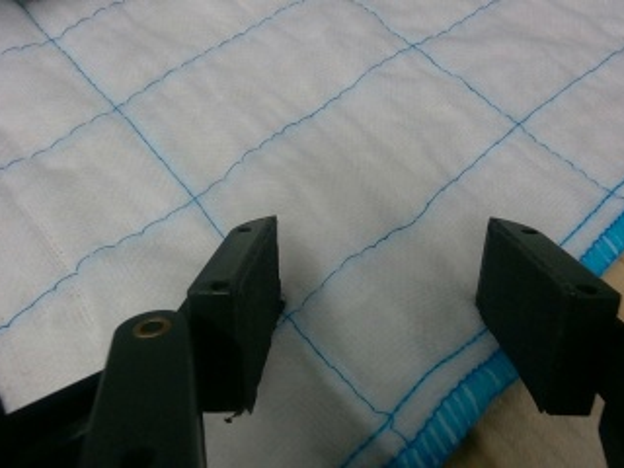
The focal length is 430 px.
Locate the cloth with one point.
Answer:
(316, 117)

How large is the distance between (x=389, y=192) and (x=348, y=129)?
26mm

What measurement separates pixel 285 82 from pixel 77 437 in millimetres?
119

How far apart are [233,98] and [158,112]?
0.025 meters

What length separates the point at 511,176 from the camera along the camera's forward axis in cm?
12.3

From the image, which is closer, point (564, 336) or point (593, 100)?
point (564, 336)

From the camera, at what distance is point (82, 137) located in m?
0.139

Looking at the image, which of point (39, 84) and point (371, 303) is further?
point (39, 84)

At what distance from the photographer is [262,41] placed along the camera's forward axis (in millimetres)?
156

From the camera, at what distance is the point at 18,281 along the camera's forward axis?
117 millimetres

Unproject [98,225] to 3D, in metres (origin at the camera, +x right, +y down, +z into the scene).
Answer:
(-0.060, -0.002, 0.124)

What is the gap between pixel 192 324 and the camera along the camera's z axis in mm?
67

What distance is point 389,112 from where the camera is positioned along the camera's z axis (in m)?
0.137

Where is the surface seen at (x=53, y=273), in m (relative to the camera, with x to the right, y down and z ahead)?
(-0.069, 0.011, 0.117)

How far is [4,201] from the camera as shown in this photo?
0.424ft

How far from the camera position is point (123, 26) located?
6.48 inches

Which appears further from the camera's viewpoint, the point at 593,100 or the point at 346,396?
the point at 593,100

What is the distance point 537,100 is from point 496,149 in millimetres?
27
